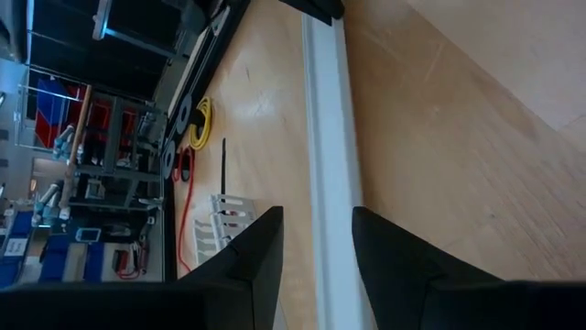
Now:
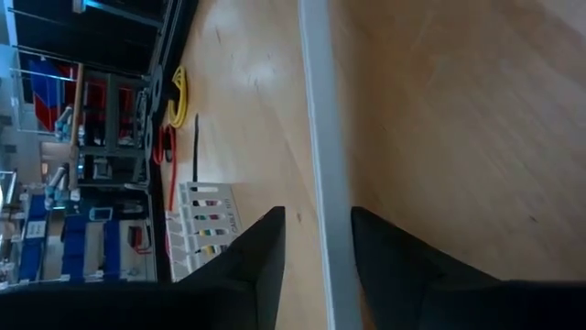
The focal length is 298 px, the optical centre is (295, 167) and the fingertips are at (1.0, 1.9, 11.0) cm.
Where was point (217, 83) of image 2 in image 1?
[244, 114]
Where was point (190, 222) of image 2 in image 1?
[220, 228]
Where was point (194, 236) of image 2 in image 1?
[223, 240]
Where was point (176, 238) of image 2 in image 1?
[201, 244]
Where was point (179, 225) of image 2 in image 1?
[204, 232]
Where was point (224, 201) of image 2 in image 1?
[248, 213]
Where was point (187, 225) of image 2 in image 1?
[217, 231]
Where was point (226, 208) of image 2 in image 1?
[249, 219]
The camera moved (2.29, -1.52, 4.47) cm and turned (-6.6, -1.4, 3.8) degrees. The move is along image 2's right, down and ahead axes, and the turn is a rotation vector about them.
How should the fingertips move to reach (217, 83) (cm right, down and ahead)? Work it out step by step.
Same point in image 1: (244, 114)
Lens distortion: small
With the camera's turn undone = (244, 114) rotated by (6.6, 1.4, -3.8) degrees = (246, 81)
Shift in x = 246 − 217 = 29 px
Pixels from centre = 246 − 295 = -49 px
Depth = (focal length × move right − pixels from centre × move ahead) / shift = (298 × 2.29 − (-49) × 4.47) / 29 = (682.42 − (-219.03)) / 29 = 901.45 / 29 = 31.1 cm
Right of the camera = (x − centre x) × depth / focal length = (217 − 295) × 31.1 / 298 = -8.1 cm
Down from the camera = (y − centre y) × depth / focal length = (83 − 167) × 31.1 / 298 = -8.8 cm
Offset = (right, down, depth) − fingertips = (-8.1, -8.8, 31.1) − (1.0, 1.9, 11.0) = (-9.1, -10.7, 20.1) cm
Between the fingers? no
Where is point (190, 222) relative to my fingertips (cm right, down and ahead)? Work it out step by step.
Same point in image 1: (220, 228)
Lens distortion: small
With the camera's turn undone = (220, 228) rotated by (6.6, 1.4, -3.8) degrees = (232, 197)
Shift in x = 232 − 190 = 42 px
Pixels from centre = 232 − 295 = -63 px
Depth = (focal length × move right − pixels from centre × move ahead) / shift = (298 × 2.29 − (-63) × 4.47) / 42 = (682.42 − (-281.61)) / 42 = 964.03 / 42 = 23.0 cm
Right of the camera = (x − centre x) × depth / focal length = (190 − 295) × 23.0 / 298 = -8.1 cm
Down from the camera = (y − centre y) × depth / focal length = (222 − 167) × 23.0 / 298 = 4.2 cm
Offset = (right, down, depth) − fingertips = (-8.1, 4.2, 23.0) − (1.0, 1.9, 11.0) = (-9.1, 2.3, 12.0) cm
Between the fingers? no
